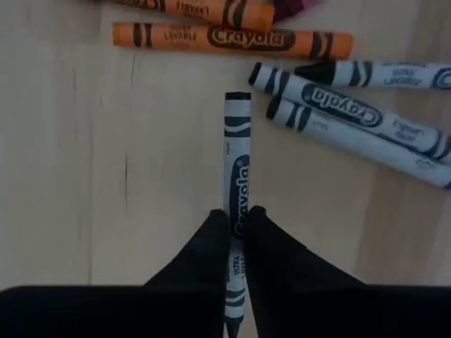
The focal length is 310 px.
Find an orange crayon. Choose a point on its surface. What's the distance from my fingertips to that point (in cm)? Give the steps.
Where the fingertips would meet: pixel (233, 222), depth ≈ 10.9 cm
Orange crayon: pixel (311, 45), depth ≈ 10.2 cm
Forward = object depth − fingertip depth = 10.2 − 10.9 = -0.7 cm
Right of the fingertips ≈ 2.5 cm
Down from the fingertips ≈ -6.0 cm
Total distance = √(forward² + right² + down²) = √((-0.7)² + 2.5² + (-6.0)²) = 6.5 cm
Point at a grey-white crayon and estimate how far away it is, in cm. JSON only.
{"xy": [418, 136], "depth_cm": 10.5}
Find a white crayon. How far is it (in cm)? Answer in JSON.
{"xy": [238, 104], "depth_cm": 9.4}
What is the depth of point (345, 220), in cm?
12.1
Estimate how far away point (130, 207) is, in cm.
12.9
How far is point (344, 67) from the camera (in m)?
0.10
